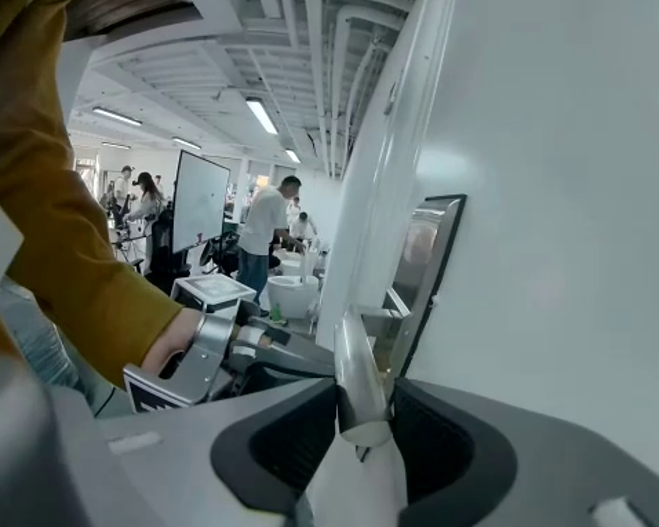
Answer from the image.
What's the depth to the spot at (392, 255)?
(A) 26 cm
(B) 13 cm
(A) 26 cm
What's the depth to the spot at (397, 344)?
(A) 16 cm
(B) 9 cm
(A) 16 cm
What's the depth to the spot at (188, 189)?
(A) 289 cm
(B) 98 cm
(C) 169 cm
(C) 169 cm
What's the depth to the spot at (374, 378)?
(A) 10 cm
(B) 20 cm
(A) 10 cm
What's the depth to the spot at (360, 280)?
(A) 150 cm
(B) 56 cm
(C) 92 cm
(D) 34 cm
(D) 34 cm
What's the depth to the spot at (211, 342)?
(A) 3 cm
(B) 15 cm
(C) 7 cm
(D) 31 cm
(B) 15 cm
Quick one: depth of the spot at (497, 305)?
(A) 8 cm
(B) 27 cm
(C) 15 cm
(A) 8 cm
